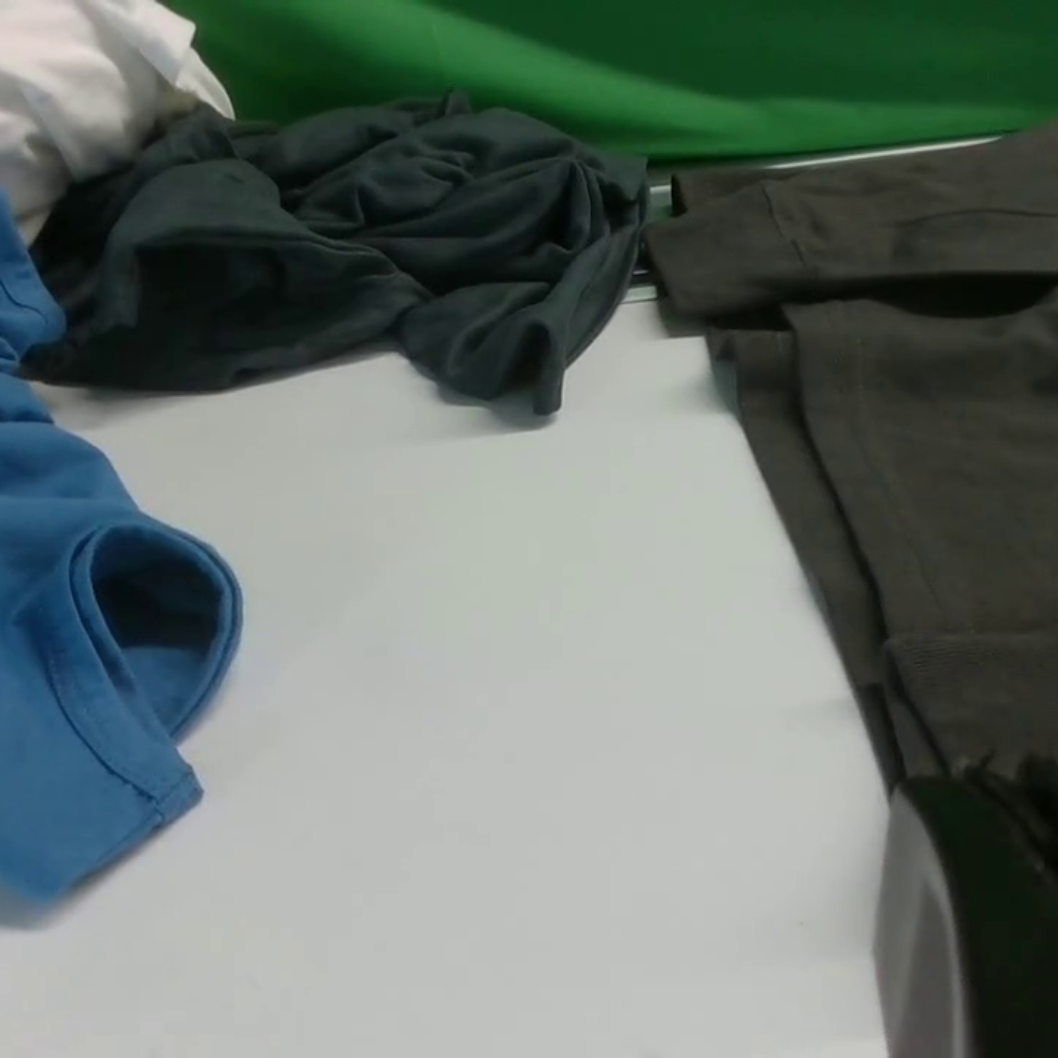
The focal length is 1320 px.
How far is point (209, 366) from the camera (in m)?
0.499
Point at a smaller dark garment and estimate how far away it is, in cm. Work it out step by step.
Pixel: (416, 222)
Edge pixels: (45, 226), (632, 261)
Size in pixels = sqrt((632 - 45)^2 + (261 - 226)^2) = 588 px
Real size: about 23.4 cm
Distance from the camera = focal length * real size / size in pixels = 1320 * 23.4 / 588 = 52.5 cm
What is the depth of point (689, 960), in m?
0.280
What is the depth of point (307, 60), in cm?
58.6
